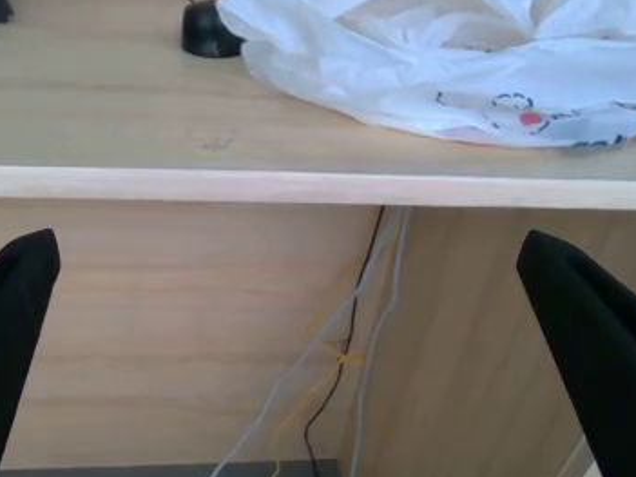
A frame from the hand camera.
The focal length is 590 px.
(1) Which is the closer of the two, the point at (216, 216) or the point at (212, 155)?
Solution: Closer: the point at (212, 155)
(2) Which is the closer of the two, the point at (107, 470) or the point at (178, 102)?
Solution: Closer: the point at (178, 102)
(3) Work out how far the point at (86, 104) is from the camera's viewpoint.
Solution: The camera is 373 millimetres from the point at (86, 104).
